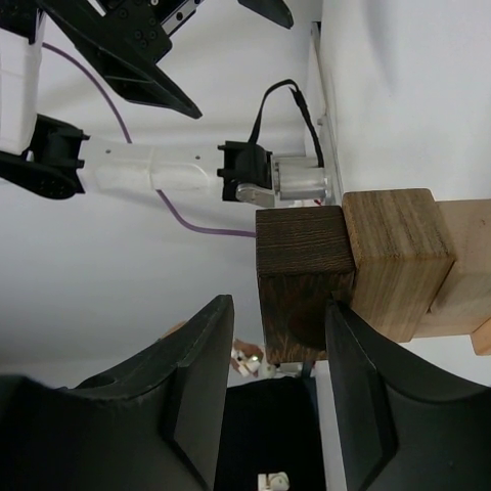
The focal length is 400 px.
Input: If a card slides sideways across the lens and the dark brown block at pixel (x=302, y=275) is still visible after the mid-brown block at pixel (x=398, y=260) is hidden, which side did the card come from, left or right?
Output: Right.
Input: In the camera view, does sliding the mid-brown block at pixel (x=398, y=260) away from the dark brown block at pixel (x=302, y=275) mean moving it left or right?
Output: Right.
